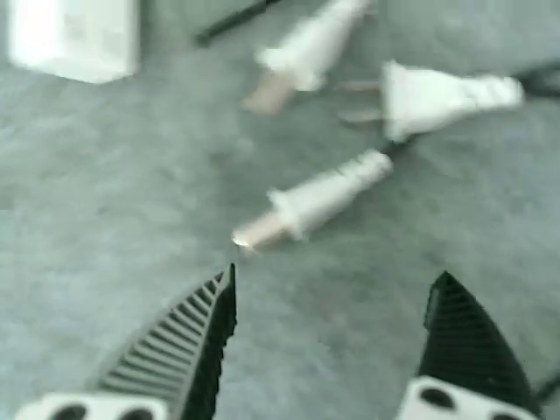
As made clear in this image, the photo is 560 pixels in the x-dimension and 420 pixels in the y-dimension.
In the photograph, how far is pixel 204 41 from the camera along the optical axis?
123 mm

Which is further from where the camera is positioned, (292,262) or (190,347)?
(292,262)

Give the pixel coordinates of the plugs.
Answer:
[319,197]

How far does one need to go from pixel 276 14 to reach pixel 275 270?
0.268 feet

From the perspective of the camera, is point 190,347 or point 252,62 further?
point 252,62

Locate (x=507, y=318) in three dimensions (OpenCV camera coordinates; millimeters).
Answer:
(81, 39, 137)

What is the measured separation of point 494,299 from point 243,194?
9.2 cm

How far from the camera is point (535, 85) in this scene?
11.7cm

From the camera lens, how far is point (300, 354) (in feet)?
0.478

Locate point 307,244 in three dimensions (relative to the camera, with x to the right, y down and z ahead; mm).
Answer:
(12, 13, 134)

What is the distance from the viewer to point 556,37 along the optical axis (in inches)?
4.50

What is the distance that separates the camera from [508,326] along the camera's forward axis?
0.453 feet

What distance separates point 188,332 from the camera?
9.4 cm

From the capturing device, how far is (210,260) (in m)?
0.140

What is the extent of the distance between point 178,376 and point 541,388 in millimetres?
136

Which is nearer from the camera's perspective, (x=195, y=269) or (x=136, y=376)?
(x=136, y=376)

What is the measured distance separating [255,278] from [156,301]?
0.124ft

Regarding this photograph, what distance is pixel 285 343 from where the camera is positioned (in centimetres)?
14.5
